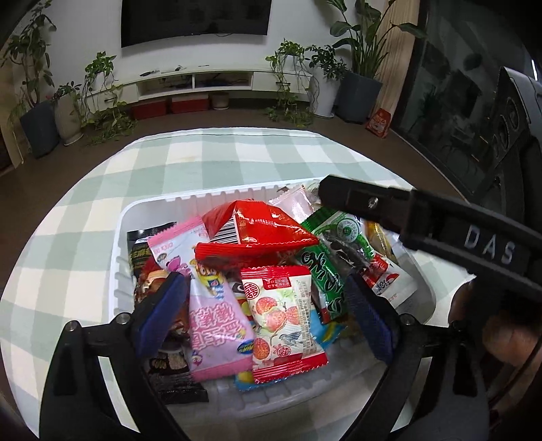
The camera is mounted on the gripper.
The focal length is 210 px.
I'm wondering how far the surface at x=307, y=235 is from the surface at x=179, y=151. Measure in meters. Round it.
0.25m.
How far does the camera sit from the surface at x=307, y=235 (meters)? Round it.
0.13m.
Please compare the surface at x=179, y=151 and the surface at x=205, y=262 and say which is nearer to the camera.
The surface at x=205, y=262.
